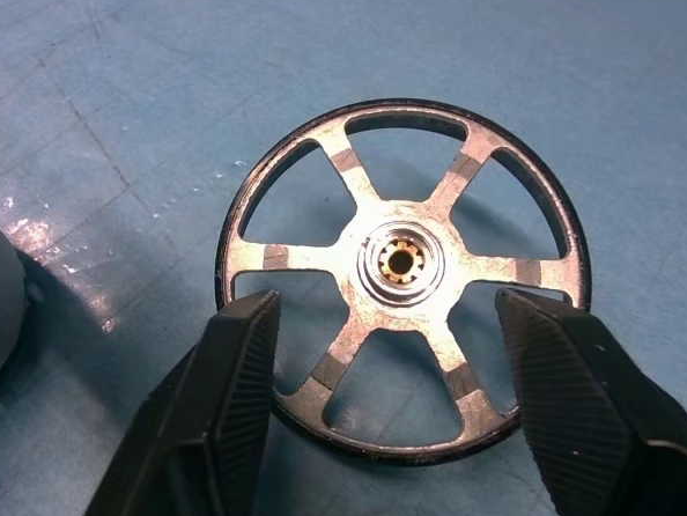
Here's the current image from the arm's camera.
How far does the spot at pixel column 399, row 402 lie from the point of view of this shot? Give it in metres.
0.119m
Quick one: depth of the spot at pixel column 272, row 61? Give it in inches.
7.1in
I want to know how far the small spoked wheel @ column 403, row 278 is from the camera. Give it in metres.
0.103m
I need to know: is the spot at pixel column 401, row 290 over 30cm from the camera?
no
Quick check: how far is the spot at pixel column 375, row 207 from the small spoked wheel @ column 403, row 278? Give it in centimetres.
1.8cm
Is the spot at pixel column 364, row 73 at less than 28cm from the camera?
yes
